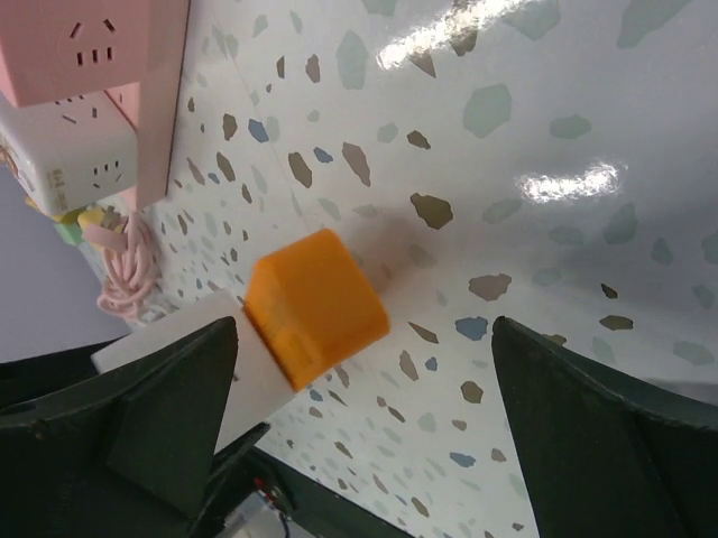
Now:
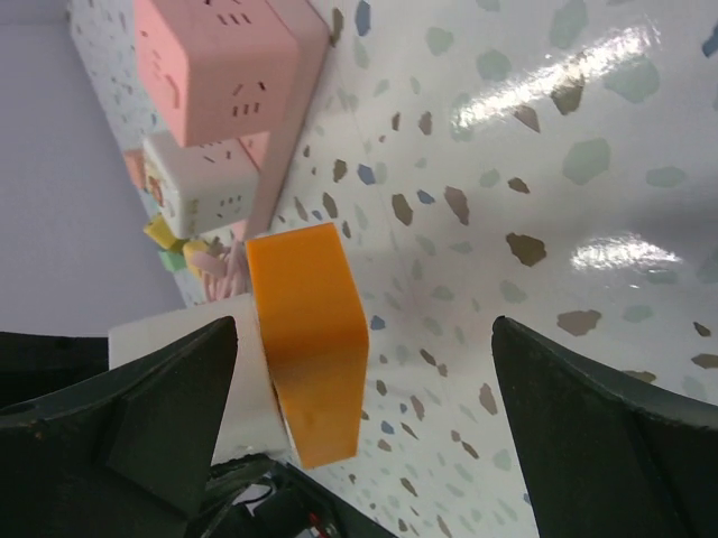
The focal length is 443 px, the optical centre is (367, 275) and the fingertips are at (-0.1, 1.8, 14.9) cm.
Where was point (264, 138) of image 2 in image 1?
[134, 90]
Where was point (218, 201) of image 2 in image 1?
[89, 169]
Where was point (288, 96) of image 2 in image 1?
[149, 38]
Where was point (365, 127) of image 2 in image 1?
[248, 74]
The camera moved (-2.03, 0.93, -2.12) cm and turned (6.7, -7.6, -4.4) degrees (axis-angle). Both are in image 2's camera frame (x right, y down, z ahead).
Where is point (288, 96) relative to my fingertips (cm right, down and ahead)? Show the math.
Same point in image 1: (149, 38)
Lens distortion: small
Without the rotation = (149, 38) rotated by (-6.7, 7.6, 4.4) degrees = (242, 99)
Shift in x = 242 - 288 = -46 px
Pixels from centre = 242 - 367 = -125 px
Depth = (focal length * move right - pixels from centre * move ahead) / shift = (443 * (-2.03) - (-125) * (-2.12)) / (-46) = (-899.29 - 265) / (-46) = -1164.29 / (-46) = 25.3 cm
Right of the camera = (x - centre x) * depth / focal length = (288 - 367) * 25.3 / 443 = -4.5 cm
Down from the camera = (y - centre y) * depth / focal length = (96 - 275) * 25.3 / 443 = -10.2 cm
From the fingertips = (right, down, depth) - fingertips = (-4.5, -10.2, 25.3) - (-0.1, 1.8, 14.9) = (-4.4, -12.0, 10.4) cm
Is that point where the fingertips would close? no
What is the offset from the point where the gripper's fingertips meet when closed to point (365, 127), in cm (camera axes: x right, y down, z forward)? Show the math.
Same point in image 1: (248, 74)
Lens distortion: small
Without the rotation = (248, 74) rotated by (-6.7, 7.6, 4.4) degrees = (326, 132)
Shift in x = 326 - 365 = -39 px
Pixels from centre = 326 - 367 = -41 px
Depth = (focal length * move right - pixels from centre * move ahead) / shift = (443 * (-2.03) - (-41) * (-2.12)) / (-39) = (-899.29 - 86.92) / (-39) = -986.21 / (-39) = 25.3 cm
Right of the camera = (x - centre x) * depth / focal length = (365 - 367) * 25.3 / 443 = -0.1 cm
Down from the camera = (y - centre y) * depth / focal length = (127 - 275) * 25.3 / 443 = -8.5 cm
From the fingertips = (right, down, depth) - fingertips = (-0.1, -8.5, 25.3) - (-0.1, 1.8, 14.9) = (0.0, -10.3, 10.4) cm
Is that point where the fingertips would close? no
